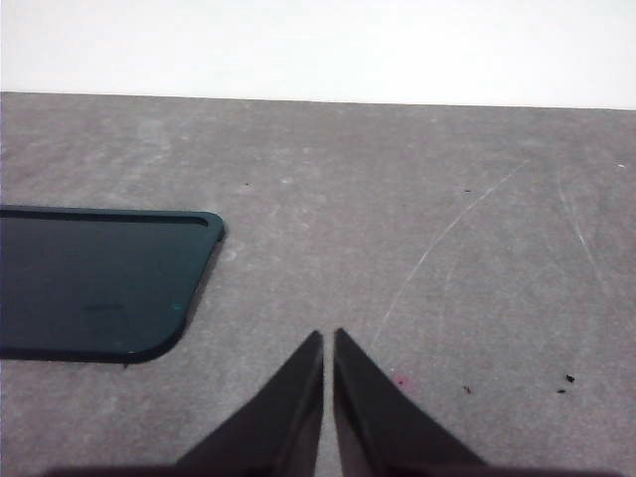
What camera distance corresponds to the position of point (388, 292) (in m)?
0.317

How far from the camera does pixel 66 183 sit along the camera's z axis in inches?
17.50

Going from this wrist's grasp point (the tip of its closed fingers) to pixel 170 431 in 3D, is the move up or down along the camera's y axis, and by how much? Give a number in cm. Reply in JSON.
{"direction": "down", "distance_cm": 6.7}

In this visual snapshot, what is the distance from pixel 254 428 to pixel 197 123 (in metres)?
0.569

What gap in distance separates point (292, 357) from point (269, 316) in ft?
0.636

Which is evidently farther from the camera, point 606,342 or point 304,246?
point 304,246

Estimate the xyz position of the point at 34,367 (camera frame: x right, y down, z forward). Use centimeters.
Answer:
(-16.7, 7.4, 25.7)

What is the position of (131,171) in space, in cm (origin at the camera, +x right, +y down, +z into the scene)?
(-20.3, -6.9, 46.9)

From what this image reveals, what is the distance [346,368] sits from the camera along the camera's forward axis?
0.097 metres

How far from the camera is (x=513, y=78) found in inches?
25.64

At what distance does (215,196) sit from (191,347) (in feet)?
0.631

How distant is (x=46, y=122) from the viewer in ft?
1.910

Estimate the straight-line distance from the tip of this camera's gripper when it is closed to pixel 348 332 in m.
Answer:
0.164

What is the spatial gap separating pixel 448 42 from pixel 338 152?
0.255 m

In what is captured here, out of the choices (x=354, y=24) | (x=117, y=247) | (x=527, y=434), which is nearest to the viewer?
(x=527, y=434)

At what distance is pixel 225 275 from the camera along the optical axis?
1.080ft

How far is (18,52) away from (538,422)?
789 mm

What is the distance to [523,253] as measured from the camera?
360 millimetres

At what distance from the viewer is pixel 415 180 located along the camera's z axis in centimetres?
46.8

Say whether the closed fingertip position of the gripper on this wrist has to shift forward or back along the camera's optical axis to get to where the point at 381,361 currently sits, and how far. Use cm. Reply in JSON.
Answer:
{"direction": "forward", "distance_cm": 14.1}

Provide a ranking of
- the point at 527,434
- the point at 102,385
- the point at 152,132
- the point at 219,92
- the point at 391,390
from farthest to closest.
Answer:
the point at 219,92 > the point at 152,132 > the point at 102,385 > the point at 527,434 > the point at 391,390

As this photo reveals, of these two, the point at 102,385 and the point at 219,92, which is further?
the point at 219,92

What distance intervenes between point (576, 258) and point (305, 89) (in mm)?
454

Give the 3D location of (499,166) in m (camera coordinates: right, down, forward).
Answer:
(0.193, -0.079, 0.499)

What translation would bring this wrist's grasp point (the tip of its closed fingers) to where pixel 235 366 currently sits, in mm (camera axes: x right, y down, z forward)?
(-54, 45, 136)

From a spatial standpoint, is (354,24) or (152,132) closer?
(152,132)

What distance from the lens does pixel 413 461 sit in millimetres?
66
